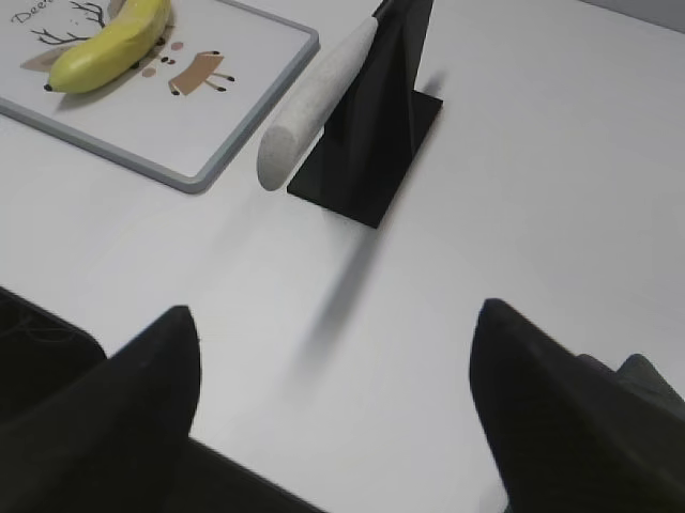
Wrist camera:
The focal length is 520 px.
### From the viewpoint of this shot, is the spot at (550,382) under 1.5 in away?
no

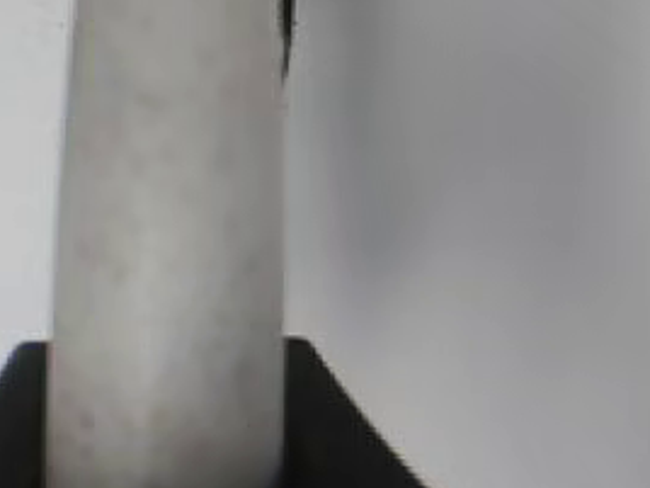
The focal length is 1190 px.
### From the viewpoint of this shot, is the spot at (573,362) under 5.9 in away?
no

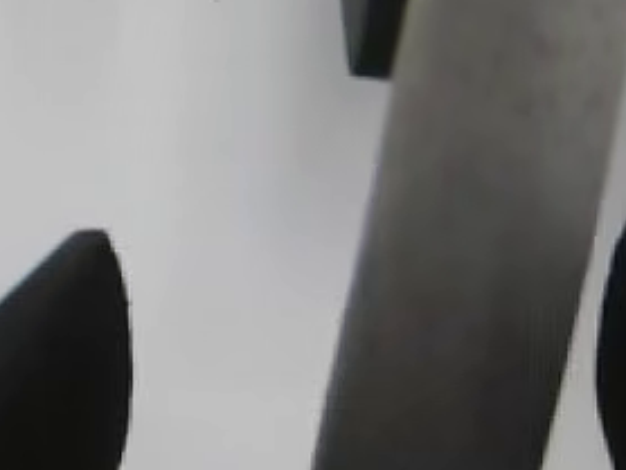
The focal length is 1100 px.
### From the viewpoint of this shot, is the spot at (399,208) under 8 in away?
yes

